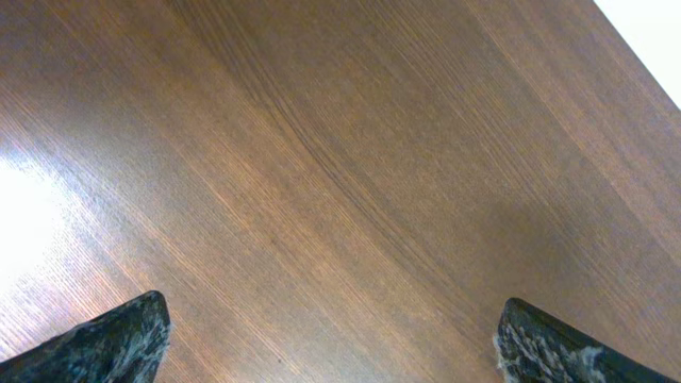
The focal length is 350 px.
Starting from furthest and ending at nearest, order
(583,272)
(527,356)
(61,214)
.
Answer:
1. (583,272)
2. (61,214)
3. (527,356)

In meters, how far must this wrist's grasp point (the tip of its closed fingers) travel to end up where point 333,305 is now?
0.32

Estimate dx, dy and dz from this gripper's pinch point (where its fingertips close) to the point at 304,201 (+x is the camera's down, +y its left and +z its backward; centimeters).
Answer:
(-2.3, 4.2, -30.1)

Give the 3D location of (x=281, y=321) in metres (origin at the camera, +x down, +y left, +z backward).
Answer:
(0.145, 0.068, -0.388)

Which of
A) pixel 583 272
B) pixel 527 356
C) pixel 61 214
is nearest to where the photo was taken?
pixel 527 356

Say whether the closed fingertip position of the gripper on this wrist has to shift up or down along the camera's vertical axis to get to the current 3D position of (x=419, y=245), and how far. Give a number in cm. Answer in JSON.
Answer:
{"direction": "down", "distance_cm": 2.9}

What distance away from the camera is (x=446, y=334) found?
1.352ft

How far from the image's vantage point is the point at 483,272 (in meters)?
0.42

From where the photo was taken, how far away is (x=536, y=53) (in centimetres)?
44.0

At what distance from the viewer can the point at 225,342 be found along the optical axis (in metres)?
0.38

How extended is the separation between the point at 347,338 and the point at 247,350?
0.11m

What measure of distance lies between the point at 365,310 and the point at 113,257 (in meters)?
0.28

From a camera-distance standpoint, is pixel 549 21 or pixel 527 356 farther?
pixel 549 21

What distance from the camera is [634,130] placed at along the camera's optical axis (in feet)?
1.49

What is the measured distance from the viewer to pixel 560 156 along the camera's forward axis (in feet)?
1.44

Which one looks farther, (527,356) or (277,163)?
(277,163)

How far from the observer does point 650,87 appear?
45.8cm

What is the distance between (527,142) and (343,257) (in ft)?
0.90

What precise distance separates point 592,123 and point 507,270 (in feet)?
0.73

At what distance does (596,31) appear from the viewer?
1.479ft

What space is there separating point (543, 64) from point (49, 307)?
63.9 cm

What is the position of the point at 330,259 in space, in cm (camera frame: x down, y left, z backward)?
(7.6, 1.3, -39.8)

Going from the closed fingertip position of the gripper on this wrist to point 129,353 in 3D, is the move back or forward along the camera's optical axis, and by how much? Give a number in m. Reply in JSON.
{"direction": "back", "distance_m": 0.019}

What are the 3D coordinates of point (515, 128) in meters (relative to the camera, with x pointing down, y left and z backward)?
(-0.081, -0.218, -0.433)

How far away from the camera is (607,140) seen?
448mm

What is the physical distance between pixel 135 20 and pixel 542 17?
0.49m
